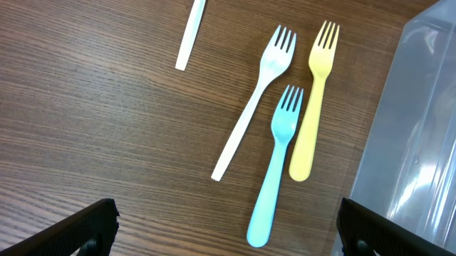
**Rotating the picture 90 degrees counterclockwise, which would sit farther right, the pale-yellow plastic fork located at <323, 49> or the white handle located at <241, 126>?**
the white handle

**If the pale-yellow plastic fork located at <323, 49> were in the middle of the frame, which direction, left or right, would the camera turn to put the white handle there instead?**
left

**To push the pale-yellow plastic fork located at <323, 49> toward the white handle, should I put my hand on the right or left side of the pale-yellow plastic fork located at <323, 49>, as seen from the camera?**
right

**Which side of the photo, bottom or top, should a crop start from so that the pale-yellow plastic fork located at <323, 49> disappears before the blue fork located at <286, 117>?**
top

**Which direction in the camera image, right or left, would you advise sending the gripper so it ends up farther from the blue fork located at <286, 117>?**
left

